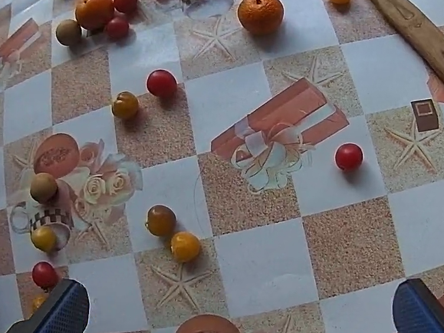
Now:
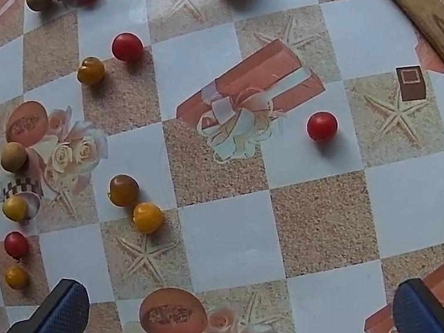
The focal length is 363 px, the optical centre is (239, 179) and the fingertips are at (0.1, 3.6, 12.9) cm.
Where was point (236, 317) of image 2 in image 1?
out of view
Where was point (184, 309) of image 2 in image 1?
out of view
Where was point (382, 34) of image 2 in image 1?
[397, 71]
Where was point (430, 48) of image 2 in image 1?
[440, 81]
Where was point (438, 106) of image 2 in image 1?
out of view
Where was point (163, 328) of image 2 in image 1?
out of view
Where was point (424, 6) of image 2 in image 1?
[434, 43]
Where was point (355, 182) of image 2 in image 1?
[379, 207]
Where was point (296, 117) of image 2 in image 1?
[324, 149]
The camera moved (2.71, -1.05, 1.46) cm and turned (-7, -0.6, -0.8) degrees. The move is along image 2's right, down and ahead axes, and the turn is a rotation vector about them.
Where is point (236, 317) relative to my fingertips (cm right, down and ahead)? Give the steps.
Same point in image 1: out of view, so can't triangulate
Depth: about 24.4 cm
Right of the camera: about -0.2 cm
Down from the camera: about 9.8 cm
From the fingertips = (right, down, depth) - fingertips = (-0.2, 9.8, 24.4) - (0.1, 3.6, 12.9) = (-0.3, 6.2, 11.5) cm
Between the fingers? no
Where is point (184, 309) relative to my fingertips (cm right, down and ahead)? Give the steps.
Same point in image 1: out of view, so can't triangulate
Depth: about 25.2 cm
Right of the camera: about -4.0 cm
Down from the camera: about 9.5 cm
From the fingertips = (right, down, depth) - fingertips = (-4.0, 9.5, 25.2) - (0.1, 3.6, 12.9) = (-4.1, 5.9, 12.3) cm
Between the fingers? no
